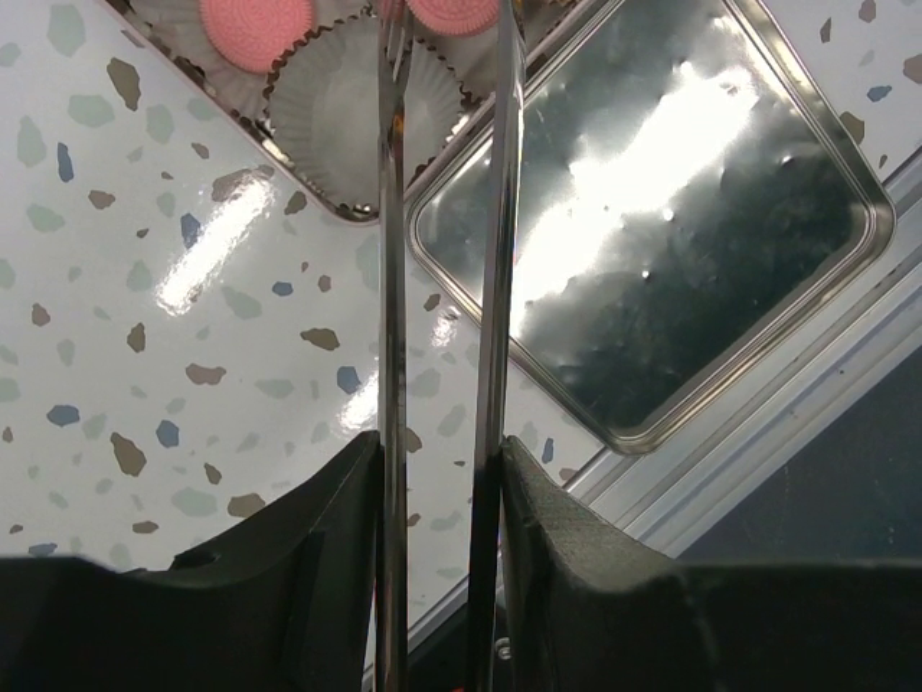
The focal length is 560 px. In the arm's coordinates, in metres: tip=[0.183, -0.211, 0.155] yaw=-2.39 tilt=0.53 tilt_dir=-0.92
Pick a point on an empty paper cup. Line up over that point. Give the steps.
Empty paper cup: pixel (339, 108)
Where the gripper would land: (432, 311)
Error right in the picture ≈ -0.040 m
Error up in the picture ≈ 0.093 m
Picture right, in the arm's axes = (cos(yaw), sin(yaw)) = (cos(-2.39), sin(-2.39)) = (-0.731, -0.683)
Picture up, in the arm's axes = (-sin(yaw), cos(yaw)) = (0.683, -0.731)
Move = error right × picture right + error up × picture up = -0.040 × (-0.731, -0.683) + 0.093 × (0.683, -0.731) = (0.093, -0.041) m
New position = tip + move = (0.183, -0.211) + (0.093, -0.041) = (0.276, -0.252) m
Length of the move = √(0.093² + (-0.041)²) = 0.102 m
Lined up before the move (within 0.02 m)? 0.102 ≥ 0.02, so no
